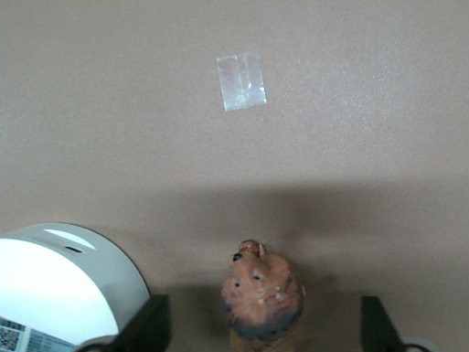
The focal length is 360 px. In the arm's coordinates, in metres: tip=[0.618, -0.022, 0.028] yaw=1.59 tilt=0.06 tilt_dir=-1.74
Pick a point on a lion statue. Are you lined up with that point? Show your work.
Lion statue: at (261, 314)
Going straight down, the gripper lands at: (265, 306)
Offset right in the picture ≈ 0.001 m
Offset up in the picture ≈ 0.007 m (measured parallel to the ground, though from here the point appears below the landing spot)
Picture right, in the arm's axes = (cos(yaw), sin(yaw)) = (cos(1.59), sin(1.59)) = (-0.019, 1.000)
Picture up, in the arm's axes = (-sin(yaw), cos(yaw)) = (-1.000, -0.019)
Move = offset right · picture right + offset up · picture up = 0.001 · (-0.019, 1.000) + 0.007 · (-1.000, -0.019) = (-0.007, 0.001) m
Target = tip + move = (0.618, -0.022) + (-0.007, 0.001) = (0.611, -0.021) m
Distance to move = √((-0.007)² + 0.001²) = 0.007 m
Lined up (within 0.02 m)? 0.007 < 0.02, so yes
